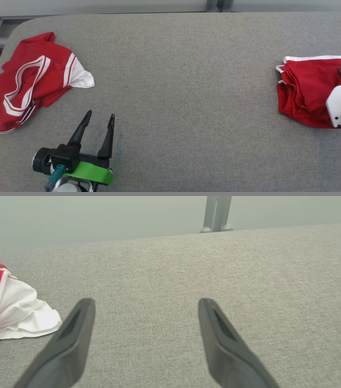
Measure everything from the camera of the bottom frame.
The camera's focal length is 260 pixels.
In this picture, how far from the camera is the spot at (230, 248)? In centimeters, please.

39.4 cm.

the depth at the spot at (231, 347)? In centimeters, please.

8.2 cm.

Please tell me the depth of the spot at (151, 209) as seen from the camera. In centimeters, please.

71.1 cm.

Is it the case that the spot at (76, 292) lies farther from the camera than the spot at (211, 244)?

No.

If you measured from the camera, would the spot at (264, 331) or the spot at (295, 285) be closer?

The spot at (264, 331).

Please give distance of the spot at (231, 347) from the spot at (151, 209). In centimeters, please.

67.9 cm.

